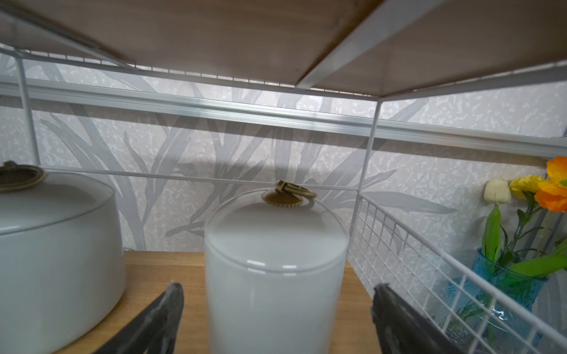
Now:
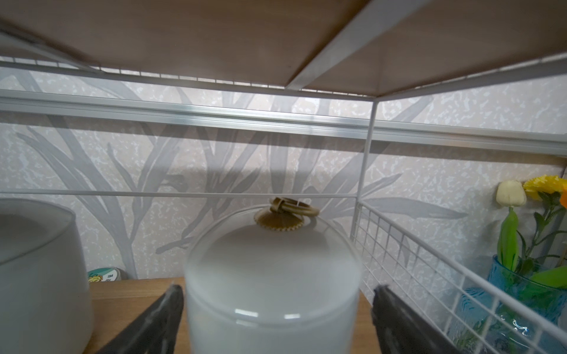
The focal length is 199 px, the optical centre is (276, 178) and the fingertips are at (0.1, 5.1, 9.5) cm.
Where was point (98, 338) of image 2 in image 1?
[129, 293]
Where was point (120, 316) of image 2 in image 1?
[145, 279]
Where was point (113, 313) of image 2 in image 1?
[140, 275]
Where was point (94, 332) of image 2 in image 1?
[126, 289]
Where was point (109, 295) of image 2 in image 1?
[135, 262]
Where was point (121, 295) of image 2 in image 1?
[145, 263]
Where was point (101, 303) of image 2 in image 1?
[130, 267]
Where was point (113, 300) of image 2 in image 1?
[139, 266]
